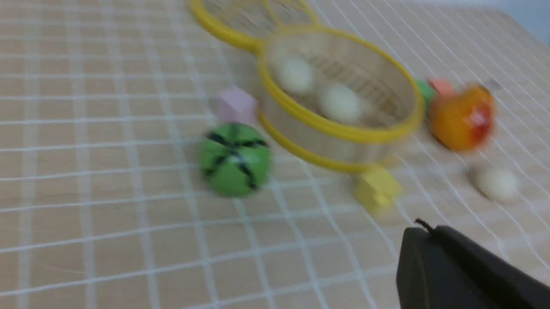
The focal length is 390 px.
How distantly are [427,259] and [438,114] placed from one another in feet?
1.654

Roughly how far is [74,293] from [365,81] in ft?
1.545

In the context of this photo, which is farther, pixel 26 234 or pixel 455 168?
pixel 455 168

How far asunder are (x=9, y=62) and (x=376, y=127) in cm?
47.2

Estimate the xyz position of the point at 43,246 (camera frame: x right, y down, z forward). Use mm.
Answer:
(-199, 74, 332)

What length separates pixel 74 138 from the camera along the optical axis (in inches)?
16.66

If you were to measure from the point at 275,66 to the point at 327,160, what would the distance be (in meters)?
0.152

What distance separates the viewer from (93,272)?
32.6 centimetres

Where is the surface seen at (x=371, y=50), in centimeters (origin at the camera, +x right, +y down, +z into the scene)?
(14.3, -16.5, 58.7)

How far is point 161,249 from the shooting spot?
354 millimetres

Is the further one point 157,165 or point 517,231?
point 517,231

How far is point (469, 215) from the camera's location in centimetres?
47.6

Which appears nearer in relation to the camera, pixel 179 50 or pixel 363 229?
pixel 363 229

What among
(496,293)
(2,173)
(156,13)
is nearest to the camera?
(496,293)

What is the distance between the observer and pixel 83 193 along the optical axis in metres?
0.378

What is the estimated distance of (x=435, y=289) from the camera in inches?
3.39

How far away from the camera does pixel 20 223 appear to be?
342 millimetres

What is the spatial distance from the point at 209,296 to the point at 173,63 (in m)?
0.352

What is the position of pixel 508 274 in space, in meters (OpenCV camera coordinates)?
(0.054, 0.027, 0.091)

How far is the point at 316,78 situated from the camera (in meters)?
0.567

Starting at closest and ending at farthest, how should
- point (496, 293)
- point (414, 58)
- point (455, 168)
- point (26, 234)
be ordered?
point (496, 293) < point (26, 234) < point (455, 168) < point (414, 58)

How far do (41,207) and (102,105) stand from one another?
0.513 ft

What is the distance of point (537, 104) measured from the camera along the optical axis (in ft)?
2.385
